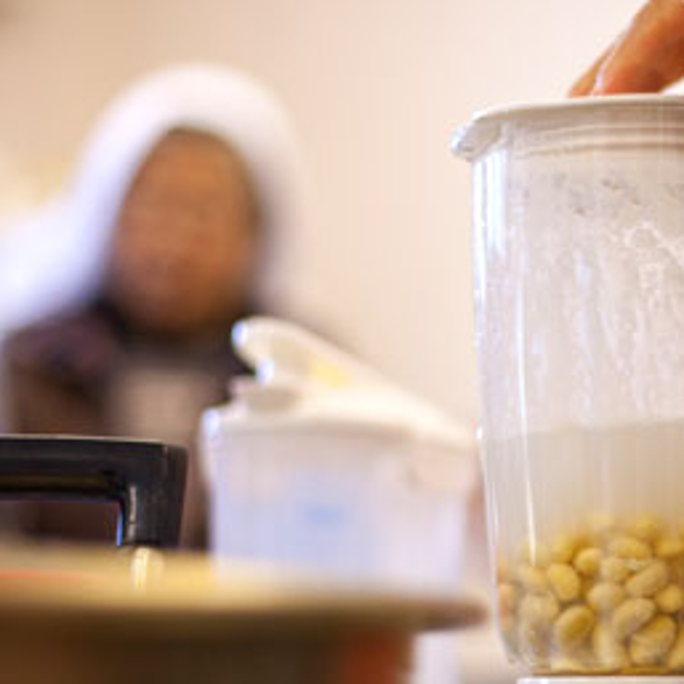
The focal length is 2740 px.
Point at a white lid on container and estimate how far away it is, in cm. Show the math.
Location: (331, 403)
Edges: (232, 344), (475, 451)
Span in pixels = √((475 - 232)² + (451 - 344)²) = 266 px
Real span ≈ 13.5 cm
Distance = focal length · real span / span in pixels = 2740 · 13.5 / 266 = 139.1 cm
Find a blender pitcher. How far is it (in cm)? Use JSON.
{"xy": [669, 384], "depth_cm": 101.5}
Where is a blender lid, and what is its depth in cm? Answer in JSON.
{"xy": [653, 121], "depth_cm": 99.6}
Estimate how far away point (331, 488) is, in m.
1.41
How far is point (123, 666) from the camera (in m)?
0.69
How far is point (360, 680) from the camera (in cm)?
72.8
